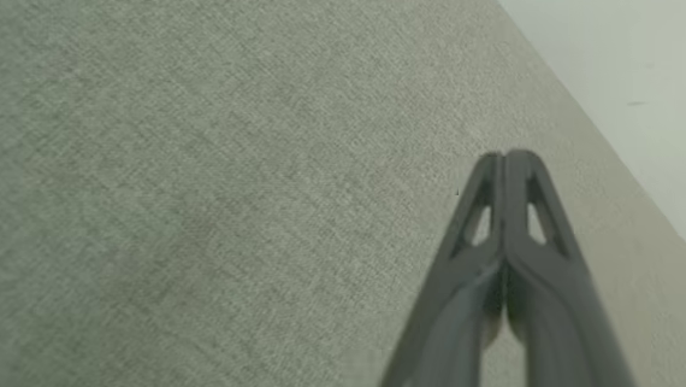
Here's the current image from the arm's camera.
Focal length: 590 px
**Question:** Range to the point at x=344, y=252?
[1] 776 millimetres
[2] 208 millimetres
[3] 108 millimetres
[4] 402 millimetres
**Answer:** 2

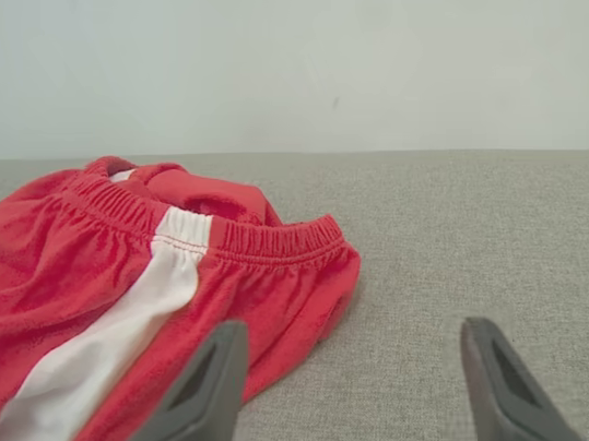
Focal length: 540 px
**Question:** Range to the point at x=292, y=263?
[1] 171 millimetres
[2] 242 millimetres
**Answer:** 2

